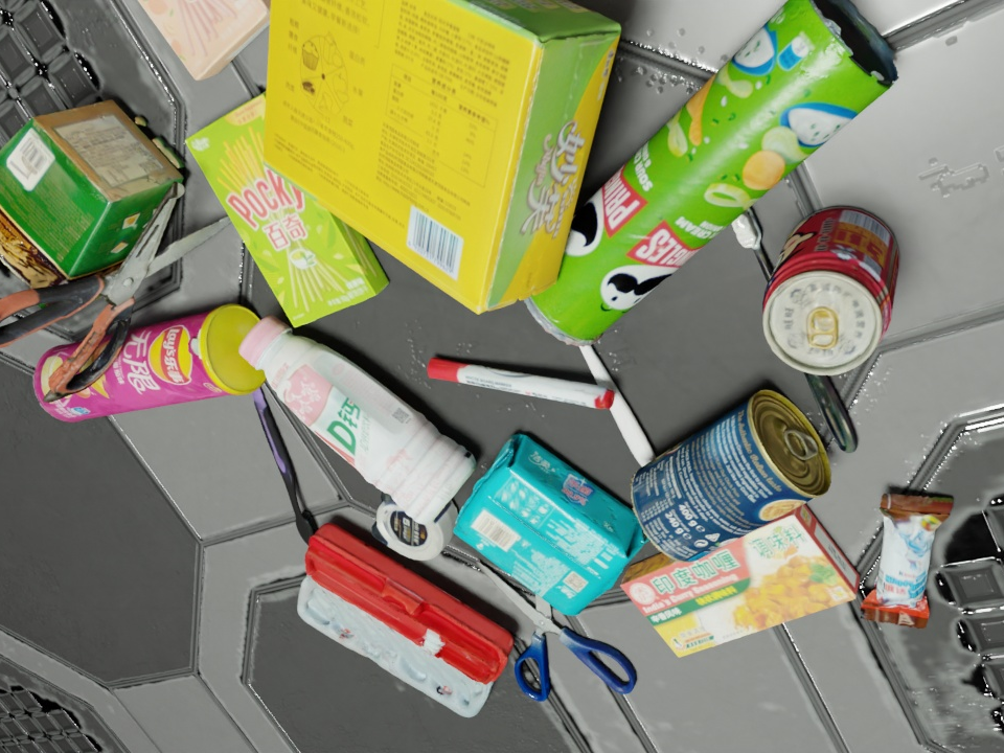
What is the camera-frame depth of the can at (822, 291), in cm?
53.2
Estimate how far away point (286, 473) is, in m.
0.82
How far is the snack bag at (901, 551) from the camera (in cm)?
63.9
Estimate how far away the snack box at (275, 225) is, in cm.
69.0
